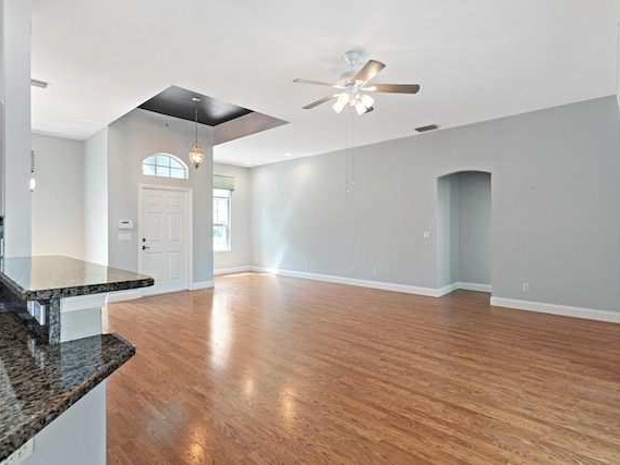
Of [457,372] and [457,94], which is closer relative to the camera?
[457,372]

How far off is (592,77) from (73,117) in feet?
23.2

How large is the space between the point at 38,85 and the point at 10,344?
14.0 ft

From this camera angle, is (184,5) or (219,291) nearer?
(184,5)

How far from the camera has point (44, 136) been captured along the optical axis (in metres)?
6.33

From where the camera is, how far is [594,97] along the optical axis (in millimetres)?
4587

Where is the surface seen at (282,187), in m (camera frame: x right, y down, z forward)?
(-0.72, -1.18, 9.06)

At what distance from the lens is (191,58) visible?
3.49 meters

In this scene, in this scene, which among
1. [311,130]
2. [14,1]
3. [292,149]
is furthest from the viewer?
[292,149]

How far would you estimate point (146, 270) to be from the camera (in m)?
6.20

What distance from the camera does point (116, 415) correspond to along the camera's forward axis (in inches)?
94.1

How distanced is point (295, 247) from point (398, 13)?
650 centimetres

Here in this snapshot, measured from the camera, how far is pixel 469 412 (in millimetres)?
2414

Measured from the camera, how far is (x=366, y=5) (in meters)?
2.69

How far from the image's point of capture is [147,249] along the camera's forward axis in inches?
245

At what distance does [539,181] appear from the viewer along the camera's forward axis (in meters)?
5.10

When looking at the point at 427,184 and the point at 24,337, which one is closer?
the point at 24,337

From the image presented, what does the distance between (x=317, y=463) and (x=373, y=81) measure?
149 inches

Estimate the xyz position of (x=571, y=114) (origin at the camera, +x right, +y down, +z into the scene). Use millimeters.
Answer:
(3696, -1662, 4829)

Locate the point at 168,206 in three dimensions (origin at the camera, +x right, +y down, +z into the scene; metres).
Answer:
(-2.68, -0.49, 6.48)

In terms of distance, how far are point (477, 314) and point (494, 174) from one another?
226 cm

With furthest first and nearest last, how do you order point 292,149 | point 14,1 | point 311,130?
point 292,149 → point 311,130 → point 14,1

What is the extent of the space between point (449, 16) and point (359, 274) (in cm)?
538
